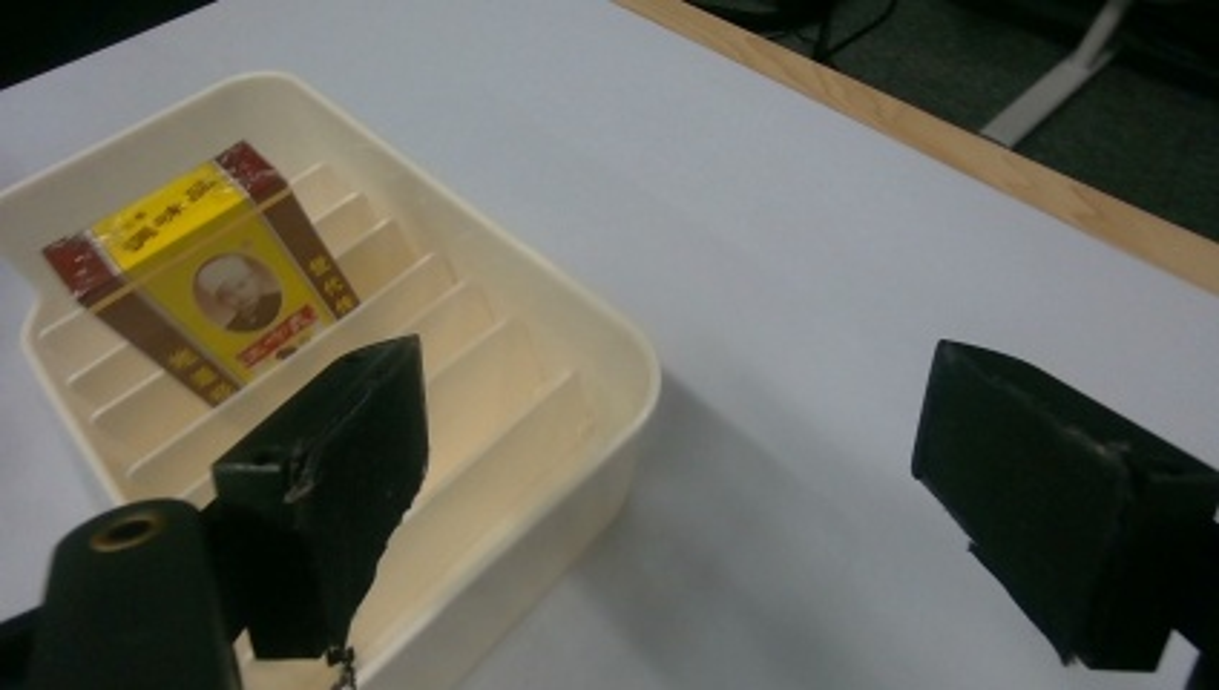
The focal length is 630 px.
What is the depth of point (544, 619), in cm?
22.5
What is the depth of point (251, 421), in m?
0.212
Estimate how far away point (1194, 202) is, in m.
1.247
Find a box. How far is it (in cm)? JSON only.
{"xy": [199, 268], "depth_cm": 17.1}
